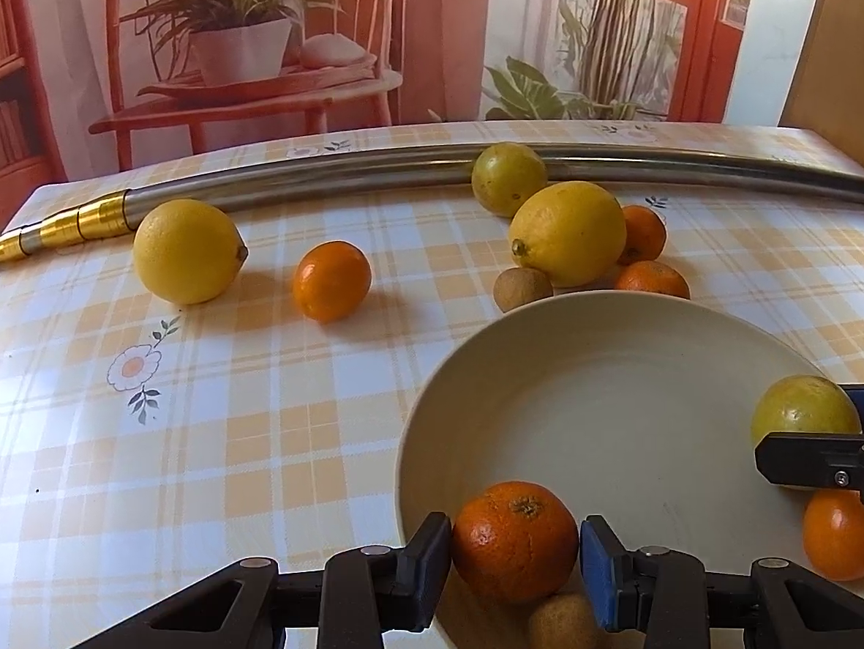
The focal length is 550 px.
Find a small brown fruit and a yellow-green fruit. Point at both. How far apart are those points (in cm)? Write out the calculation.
Small brown fruit: at (520, 286), depth ≈ 25.4 cm
Yellow-green fruit: at (186, 250), depth ≈ 22.6 cm
Difference in the image plane ≈ 16.3 cm
Depth difference = 25.4 − 22.6 = 2.8 cm
Distance = √(difference in the image plane² + depth difference²) = √(16.3² + 2.8²) = 16.5 cm
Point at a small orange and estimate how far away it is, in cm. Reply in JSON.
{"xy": [333, 276], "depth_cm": 23.8}
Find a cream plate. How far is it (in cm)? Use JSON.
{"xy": [622, 401], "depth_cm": 23.3}
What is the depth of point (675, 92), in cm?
71.3
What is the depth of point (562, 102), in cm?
71.7
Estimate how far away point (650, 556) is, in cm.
10.4
